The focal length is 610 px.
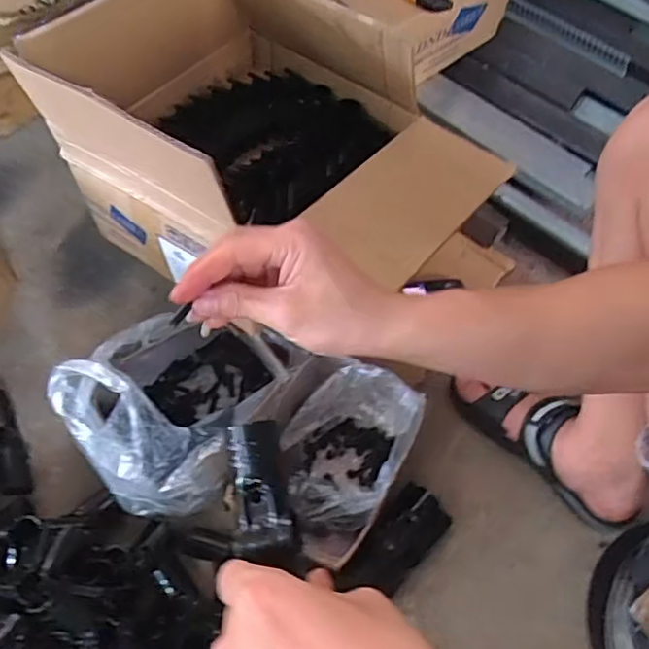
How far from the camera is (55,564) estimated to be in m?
0.550

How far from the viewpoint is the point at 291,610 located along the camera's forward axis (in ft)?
0.816

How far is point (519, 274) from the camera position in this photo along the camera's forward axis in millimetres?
874

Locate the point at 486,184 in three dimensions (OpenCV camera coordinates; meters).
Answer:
(0.185, -0.160, 0.694)

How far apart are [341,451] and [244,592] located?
1.586 ft

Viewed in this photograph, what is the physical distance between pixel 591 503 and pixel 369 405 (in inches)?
10.55

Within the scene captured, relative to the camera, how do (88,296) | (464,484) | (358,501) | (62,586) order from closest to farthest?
(62,586)
(358,501)
(464,484)
(88,296)

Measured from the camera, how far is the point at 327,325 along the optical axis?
374 millimetres

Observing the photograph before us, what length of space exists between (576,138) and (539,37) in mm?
226

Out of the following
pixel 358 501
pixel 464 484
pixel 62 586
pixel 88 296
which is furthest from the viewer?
pixel 88 296

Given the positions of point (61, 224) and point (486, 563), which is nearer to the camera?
point (486, 563)

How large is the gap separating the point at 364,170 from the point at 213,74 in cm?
30.6

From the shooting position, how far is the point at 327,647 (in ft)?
0.782

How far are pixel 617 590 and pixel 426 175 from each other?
0.524m

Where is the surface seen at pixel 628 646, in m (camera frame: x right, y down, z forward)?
(0.330, 0.350, 0.660)

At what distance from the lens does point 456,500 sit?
71.2 centimetres

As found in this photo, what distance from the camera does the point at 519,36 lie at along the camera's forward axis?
101.3 centimetres

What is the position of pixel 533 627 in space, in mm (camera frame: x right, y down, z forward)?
(230, 332, 666)

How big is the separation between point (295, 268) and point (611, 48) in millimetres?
907

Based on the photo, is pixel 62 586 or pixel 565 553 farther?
pixel 565 553

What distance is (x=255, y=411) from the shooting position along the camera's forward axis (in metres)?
0.659

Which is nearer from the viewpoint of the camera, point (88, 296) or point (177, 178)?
point (177, 178)

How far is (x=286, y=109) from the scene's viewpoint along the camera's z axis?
0.793 meters
